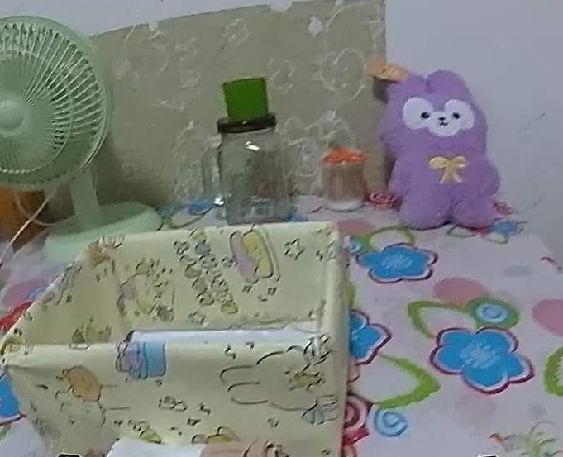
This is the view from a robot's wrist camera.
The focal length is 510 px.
Does the camera see point <455, 192> at a greater distance than point <207, 23>?
No
Can you tell how far point <196, 249> is from the camera?
0.38 m
Work out how far point <202, 313> is from the camera's viewpoint.
0.40 m
From where this photo was taken, how far away is point <129, 26>?
0.69 m
If you stretched a string from point <207, 23> straight to point <202, 313>, how long would it be?
0.46 m
Estimate depth: point <14, 143>.
0.52 m
Distance of point <550, 49> from the lens?
0.63 m
